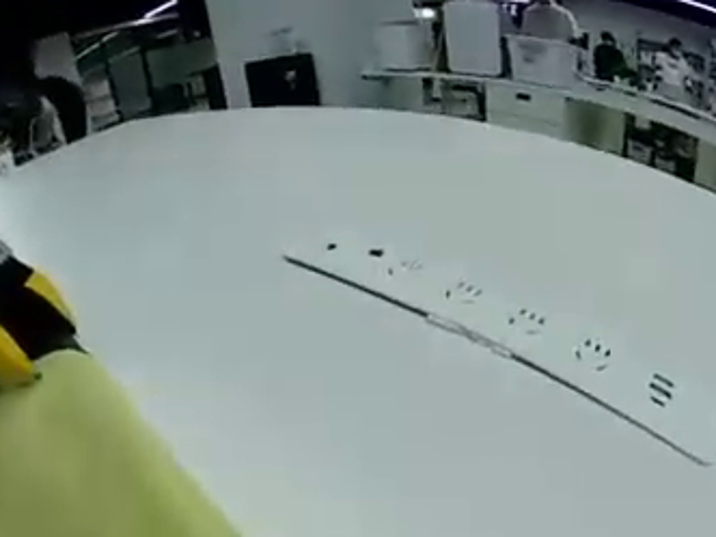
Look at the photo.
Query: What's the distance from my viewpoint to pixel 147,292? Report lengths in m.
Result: Roughly 0.301 m.
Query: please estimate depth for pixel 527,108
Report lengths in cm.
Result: Roughly 188.7 cm.
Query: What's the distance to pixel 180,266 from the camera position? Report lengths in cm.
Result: Roughly 33.4 cm.
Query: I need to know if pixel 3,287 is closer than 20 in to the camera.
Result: Yes.
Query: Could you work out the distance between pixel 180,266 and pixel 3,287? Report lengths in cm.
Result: Roughly 14.1 cm.
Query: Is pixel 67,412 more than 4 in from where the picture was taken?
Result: Yes.
